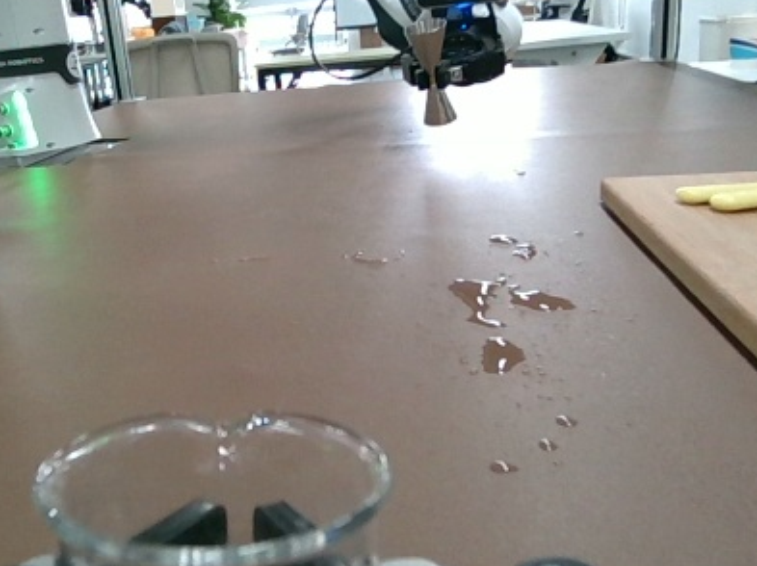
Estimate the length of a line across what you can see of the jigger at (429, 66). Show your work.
Real size ≈ 12.8 cm
Opposite edges: (424, 16), (435, 123)
Apparent size = sqrt((435 - 424)^2 + (123 - 16)^2) = 108 px
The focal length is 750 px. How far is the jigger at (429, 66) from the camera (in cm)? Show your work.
Distance from the camera = focal length * real size / apparent size = 750 * 12.8 / 108 = 88.9 cm
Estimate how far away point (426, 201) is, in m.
0.632
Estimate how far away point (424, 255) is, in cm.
50.0
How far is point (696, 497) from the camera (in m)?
0.243
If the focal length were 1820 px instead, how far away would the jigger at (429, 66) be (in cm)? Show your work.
Distance from the camera = focal length * real size / apparent size = 1820 * 12.8 / 108 = 215.7 cm
